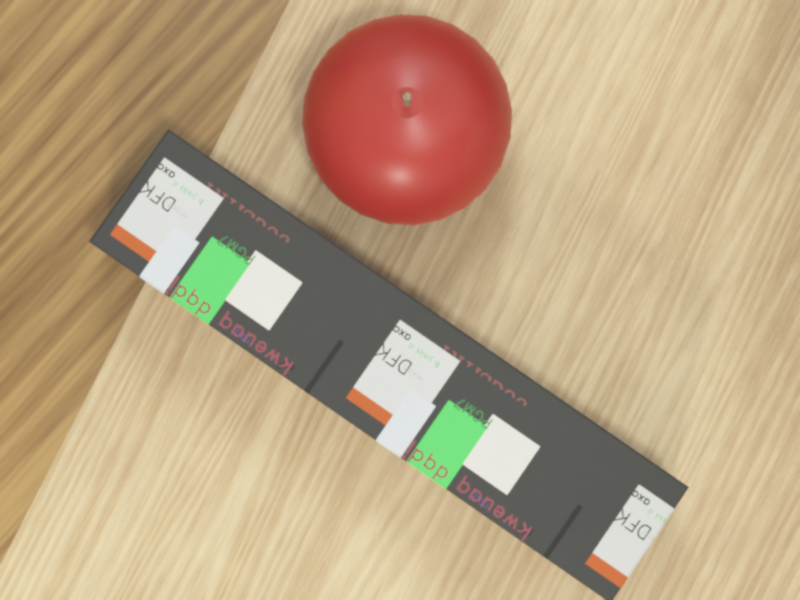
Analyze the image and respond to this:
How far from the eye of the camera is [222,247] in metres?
0.605

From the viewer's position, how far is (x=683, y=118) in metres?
0.646

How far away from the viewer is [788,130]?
64.6 cm

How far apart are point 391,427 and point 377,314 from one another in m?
0.036

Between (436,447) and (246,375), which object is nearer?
(436,447)

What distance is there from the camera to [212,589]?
0.635m

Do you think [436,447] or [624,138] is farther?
[624,138]

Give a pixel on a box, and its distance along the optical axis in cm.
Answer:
(389, 365), 60.2 cm

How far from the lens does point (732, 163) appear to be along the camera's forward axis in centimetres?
64.5

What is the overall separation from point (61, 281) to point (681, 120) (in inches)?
8.65

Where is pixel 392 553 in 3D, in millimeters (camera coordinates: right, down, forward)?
(-3, 86, 636)

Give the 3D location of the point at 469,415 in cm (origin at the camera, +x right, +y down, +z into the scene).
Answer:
(2.2, 3.7, 60.0)

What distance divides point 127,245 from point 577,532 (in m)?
0.171

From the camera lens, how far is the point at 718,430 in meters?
0.638

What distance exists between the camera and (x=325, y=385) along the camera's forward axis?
60.1 centimetres

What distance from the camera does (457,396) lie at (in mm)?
601

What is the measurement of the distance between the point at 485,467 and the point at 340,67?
135mm
